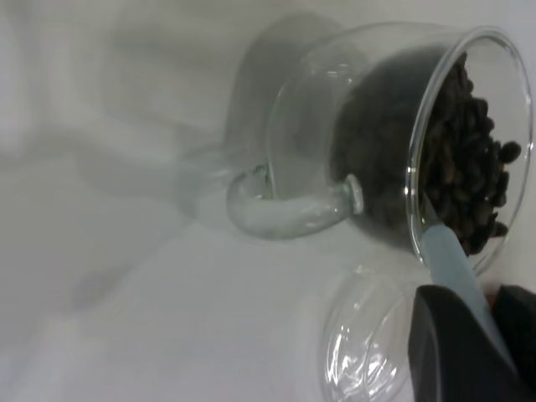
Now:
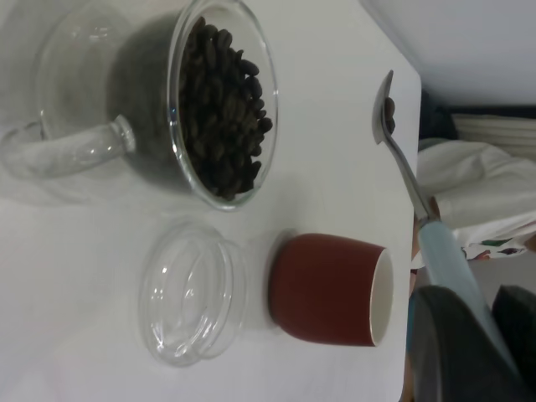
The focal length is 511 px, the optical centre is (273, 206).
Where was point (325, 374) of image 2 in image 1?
out of view
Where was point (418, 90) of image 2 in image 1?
out of view
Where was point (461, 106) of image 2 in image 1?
out of view
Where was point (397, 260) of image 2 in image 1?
out of view
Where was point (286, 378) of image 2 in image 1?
out of view
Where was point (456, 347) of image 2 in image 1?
on the gripper
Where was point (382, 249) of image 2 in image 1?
out of view
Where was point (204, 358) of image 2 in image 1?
out of view
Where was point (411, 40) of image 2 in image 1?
out of view
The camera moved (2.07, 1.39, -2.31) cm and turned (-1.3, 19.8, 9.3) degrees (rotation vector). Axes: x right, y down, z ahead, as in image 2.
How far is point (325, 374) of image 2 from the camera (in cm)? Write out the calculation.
In image 1: out of view, so can't triangulate
Estimated depth ≈ 57.1 cm
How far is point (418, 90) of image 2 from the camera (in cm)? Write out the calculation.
In image 1: out of view, so can't triangulate
Estimated depth ≈ 90.3 cm
